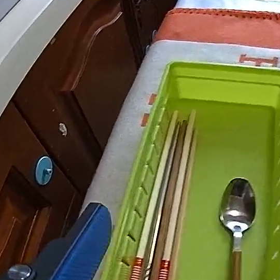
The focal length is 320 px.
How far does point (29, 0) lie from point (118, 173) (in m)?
0.236

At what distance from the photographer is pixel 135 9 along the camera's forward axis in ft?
2.029

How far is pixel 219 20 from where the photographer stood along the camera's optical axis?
0.406 meters

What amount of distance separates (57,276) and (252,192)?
198mm

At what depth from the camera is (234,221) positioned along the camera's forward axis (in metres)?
0.236

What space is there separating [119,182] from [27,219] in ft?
0.571

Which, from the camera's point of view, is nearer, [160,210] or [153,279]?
[153,279]

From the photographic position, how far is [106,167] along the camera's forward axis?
1.000 ft

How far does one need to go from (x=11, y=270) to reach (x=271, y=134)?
264 mm

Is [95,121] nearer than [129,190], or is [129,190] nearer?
[129,190]

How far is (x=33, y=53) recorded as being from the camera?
322 mm

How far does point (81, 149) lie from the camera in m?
0.501

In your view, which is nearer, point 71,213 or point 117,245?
point 117,245

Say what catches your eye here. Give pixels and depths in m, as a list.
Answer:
- wooden-handled spoon (235,255): 0.223 m

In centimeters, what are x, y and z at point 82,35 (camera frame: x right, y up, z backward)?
(-9.3, 15.6, -46.1)

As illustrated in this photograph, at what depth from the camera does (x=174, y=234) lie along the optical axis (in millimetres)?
246

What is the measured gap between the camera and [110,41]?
55.8 centimetres

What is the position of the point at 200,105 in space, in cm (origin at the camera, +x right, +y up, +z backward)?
(6.2, 3.5, -32.1)
